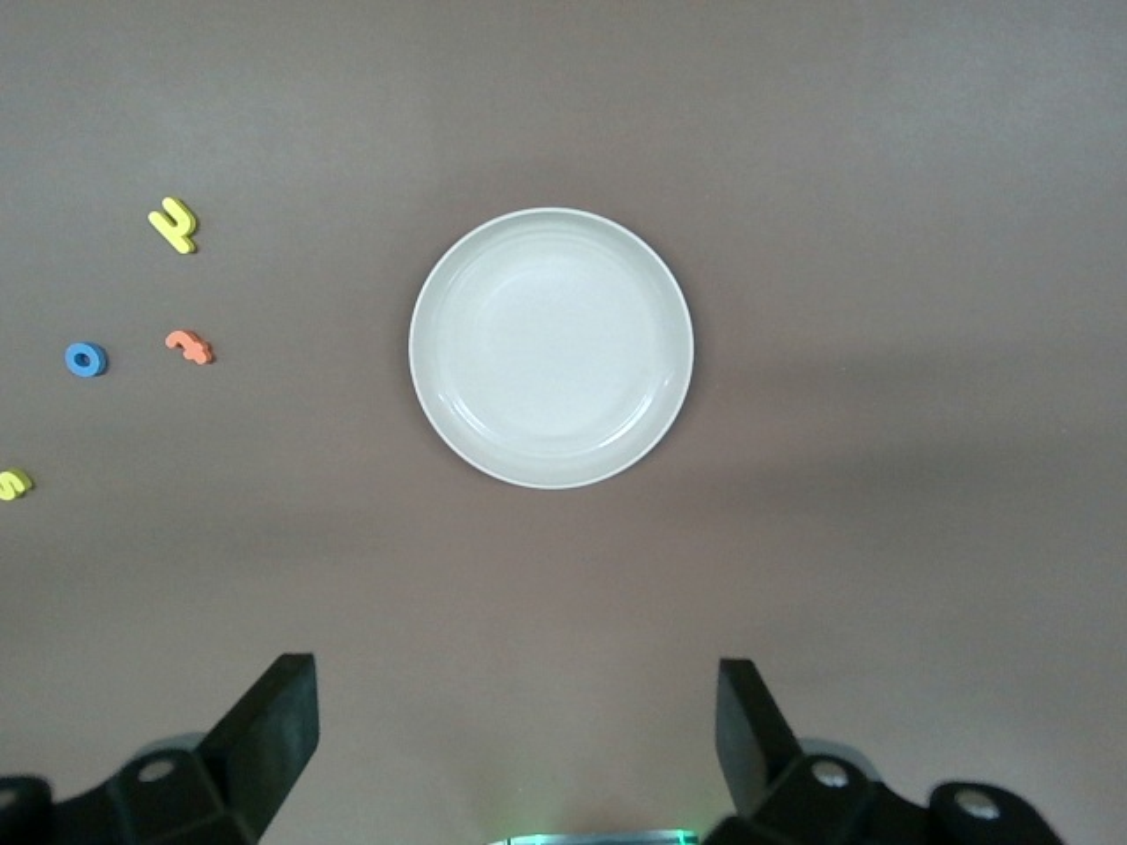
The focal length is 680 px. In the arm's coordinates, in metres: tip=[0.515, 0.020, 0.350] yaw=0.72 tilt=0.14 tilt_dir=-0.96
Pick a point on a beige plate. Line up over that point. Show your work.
Beige plate: pixel (552, 349)
Where the gripper would land: (554, 387)
Error right in the picture ≈ -0.001 m
Error up in the picture ≈ 0.028 m
Picture right, in the arm's axes = (cos(yaw), sin(yaw)) = (cos(0.72), sin(0.72)) = (0.752, 0.659)
Picture up, in the arm's axes = (-sin(yaw), cos(yaw)) = (-0.659, 0.752)
Move = error right × picture right + error up × picture up = -0.001 × (0.752, 0.659) + 0.028 × (-0.659, 0.752) = (-0.019, 0.020) m
Target = tip + move = (0.515, 0.020) + (-0.019, 0.020) = (0.496, 0.040) m
Length of the move = √((-0.019)² + 0.020²) = 0.028 m
Lined up already (within 0.02 m)? 0.028 ≥ 0.02, so no
